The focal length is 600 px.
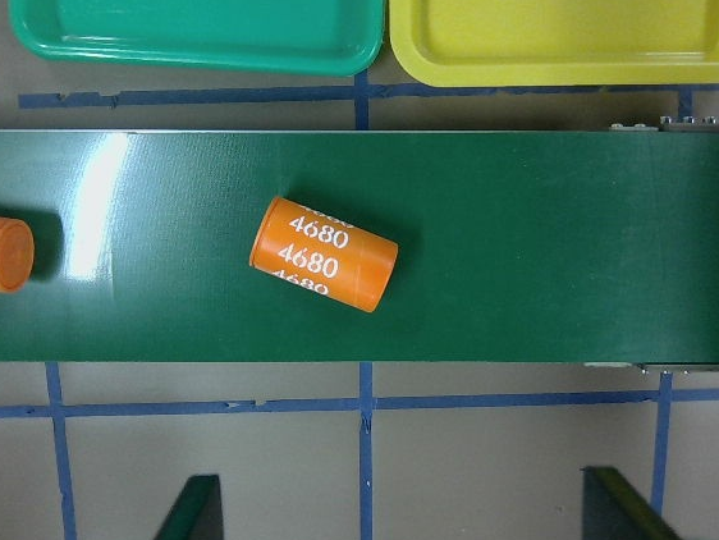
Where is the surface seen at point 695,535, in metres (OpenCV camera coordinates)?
(0.280, 0.221, 0.495)

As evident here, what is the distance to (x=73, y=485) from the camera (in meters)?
0.48

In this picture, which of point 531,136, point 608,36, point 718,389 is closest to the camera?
point 531,136

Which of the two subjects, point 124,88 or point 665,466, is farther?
point 665,466

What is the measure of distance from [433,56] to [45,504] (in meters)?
0.47

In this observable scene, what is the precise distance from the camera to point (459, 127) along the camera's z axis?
0.43m

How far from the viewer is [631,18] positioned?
1.382 ft

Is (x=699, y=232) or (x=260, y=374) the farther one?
(x=260, y=374)

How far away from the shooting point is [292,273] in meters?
0.36

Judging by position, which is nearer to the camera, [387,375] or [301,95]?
[301,95]

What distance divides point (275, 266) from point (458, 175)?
0.13 meters

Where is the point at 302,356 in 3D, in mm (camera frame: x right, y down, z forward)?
(-37, 57, 389)

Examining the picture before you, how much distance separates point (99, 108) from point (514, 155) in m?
0.29

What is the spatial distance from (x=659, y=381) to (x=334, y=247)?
297 millimetres

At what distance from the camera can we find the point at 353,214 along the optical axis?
14.84 inches

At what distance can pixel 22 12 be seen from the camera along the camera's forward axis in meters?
0.40

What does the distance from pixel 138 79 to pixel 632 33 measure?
1.161ft

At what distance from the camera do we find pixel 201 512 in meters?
0.13

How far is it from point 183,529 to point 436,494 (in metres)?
0.40

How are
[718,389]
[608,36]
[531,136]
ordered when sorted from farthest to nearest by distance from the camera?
[718,389], [608,36], [531,136]

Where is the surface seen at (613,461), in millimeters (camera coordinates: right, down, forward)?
(205, 155, 482)

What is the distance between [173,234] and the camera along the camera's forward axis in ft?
1.24

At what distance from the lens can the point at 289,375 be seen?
46.6 centimetres
